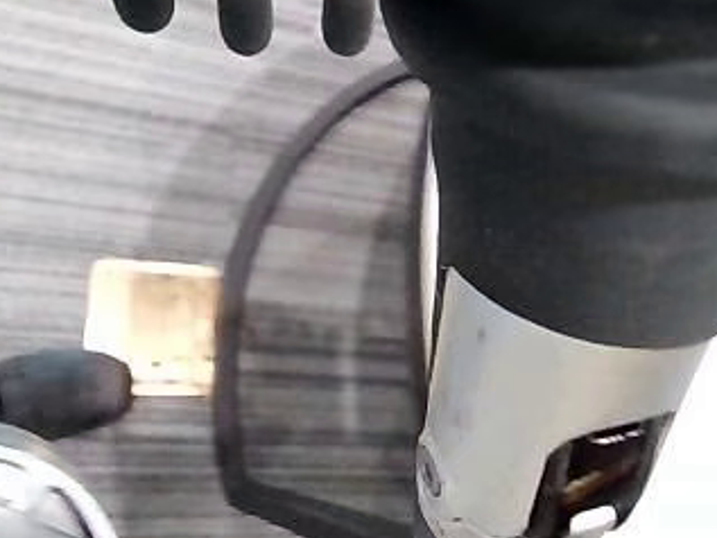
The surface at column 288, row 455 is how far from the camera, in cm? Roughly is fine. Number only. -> 60
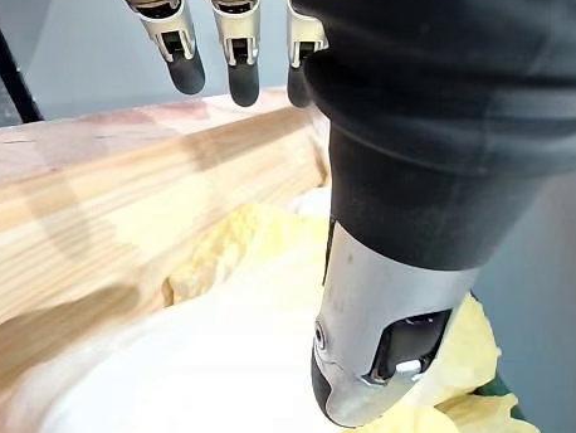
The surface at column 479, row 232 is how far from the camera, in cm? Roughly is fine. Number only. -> 6
